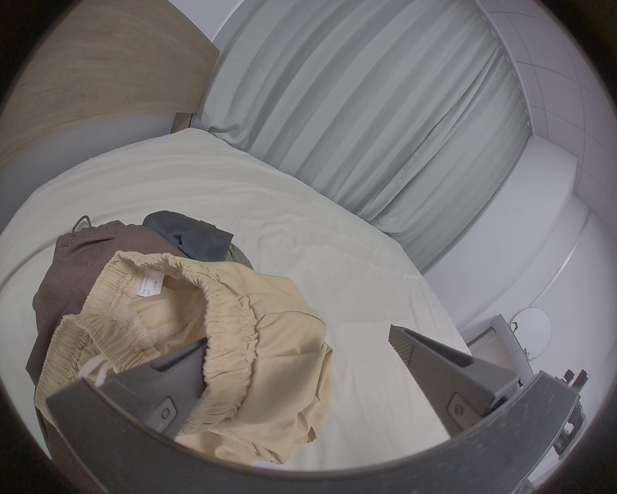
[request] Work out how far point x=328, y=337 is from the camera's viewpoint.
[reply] 29.2 centimeters
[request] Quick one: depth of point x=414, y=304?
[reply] 64.4 centimeters
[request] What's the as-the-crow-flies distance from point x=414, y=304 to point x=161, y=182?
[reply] 98.2 centimeters
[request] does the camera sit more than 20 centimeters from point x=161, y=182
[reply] yes
